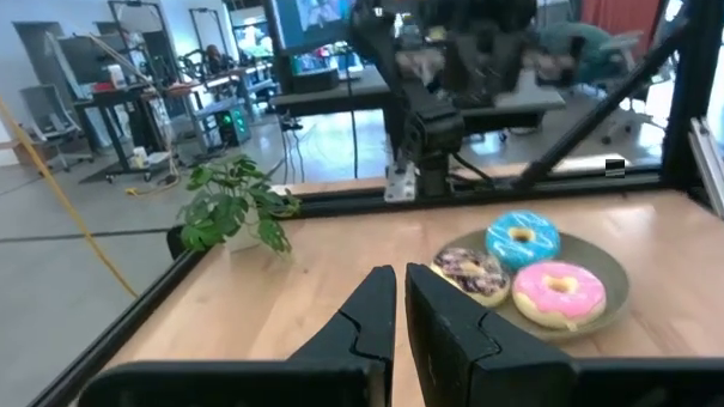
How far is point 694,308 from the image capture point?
1.194 feet

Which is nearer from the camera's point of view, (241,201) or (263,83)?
(241,201)

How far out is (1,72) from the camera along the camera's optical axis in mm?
4206

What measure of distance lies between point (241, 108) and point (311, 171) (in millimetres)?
2102

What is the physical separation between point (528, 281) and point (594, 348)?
79mm

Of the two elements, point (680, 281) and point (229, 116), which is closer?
point (680, 281)

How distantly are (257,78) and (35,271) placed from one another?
9.983 ft

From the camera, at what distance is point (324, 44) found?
119.1 centimetres

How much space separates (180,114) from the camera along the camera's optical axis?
170.17 inches

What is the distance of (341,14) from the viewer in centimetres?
125.0

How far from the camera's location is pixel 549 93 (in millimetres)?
1010

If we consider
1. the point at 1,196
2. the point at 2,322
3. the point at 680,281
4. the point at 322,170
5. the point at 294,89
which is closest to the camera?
the point at 680,281

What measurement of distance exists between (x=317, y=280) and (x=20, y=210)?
14.837ft

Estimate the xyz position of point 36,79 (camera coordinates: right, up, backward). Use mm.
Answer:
(-3722, 1416, -4369)

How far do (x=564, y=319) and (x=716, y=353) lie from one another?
114 mm

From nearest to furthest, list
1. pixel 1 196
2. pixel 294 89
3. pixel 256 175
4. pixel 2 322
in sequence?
1. pixel 256 175
2. pixel 294 89
3. pixel 2 322
4. pixel 1 196

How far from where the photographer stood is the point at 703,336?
0.332m

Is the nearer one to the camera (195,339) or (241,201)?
(195,339)

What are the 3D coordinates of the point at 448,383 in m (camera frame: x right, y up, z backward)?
(0.016, -0.034, -0.072)

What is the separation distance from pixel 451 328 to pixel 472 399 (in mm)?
12

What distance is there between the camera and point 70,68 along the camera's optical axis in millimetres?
3771

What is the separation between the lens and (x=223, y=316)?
0.456 m

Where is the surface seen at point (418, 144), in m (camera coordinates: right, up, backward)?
(0.087, 0.092, -0.606)
